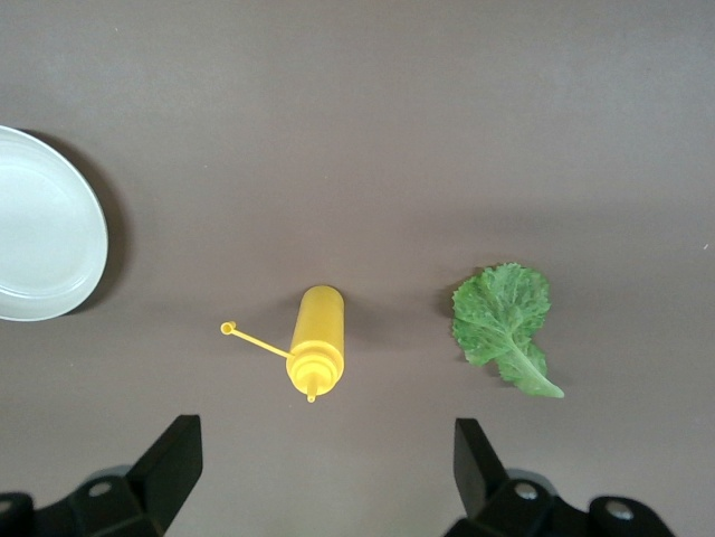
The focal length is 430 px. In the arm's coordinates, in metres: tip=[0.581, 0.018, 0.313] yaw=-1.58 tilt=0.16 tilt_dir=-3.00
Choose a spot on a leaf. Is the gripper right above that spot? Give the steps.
Leaf: pixel (503, 324)
Spot straight below the gripper: (339, 248)
Offset right in the image ≈ 0.176 m
Offset up in the image ≈ -0.083 m
Image right, in the arm's axes = (cos(yaw), sin(yaw)) = (cos(-1.58), sin(-1.58)) = (-0.009, -1.000)
Image up, in the arm's axes = (-sin(yaw), cos(yaw)) = (1.000, -0.009)
Move = offset right × image right + offset up × image up = 0.176 × (-0.009, -1.000) + (-0.083) × (1.000, -0.009) = (-0.085, -0.175) m
Target = tip + move = (0.581, 0.018) + (-0.085, -0.175) = (0.496, -0.157) m
Distance to move = √((-0.085)² + (-0.175)²) = 0.195 m
Lined up (within 0.02 m)? 0.195 ≥ 0.02, so no
